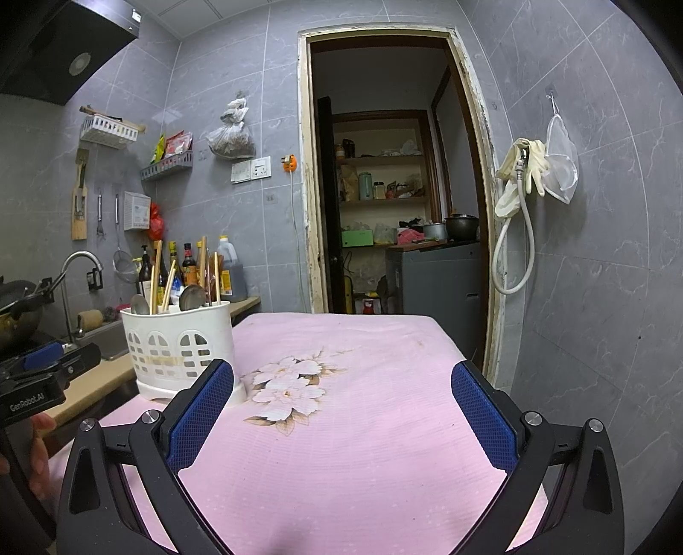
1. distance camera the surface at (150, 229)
909 millimetres.
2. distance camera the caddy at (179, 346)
267 millimetres.
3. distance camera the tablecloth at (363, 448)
209 millimetres.
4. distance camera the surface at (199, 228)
983 millimetres.
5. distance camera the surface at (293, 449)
212 millimetres.
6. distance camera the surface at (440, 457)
179 millimetres.
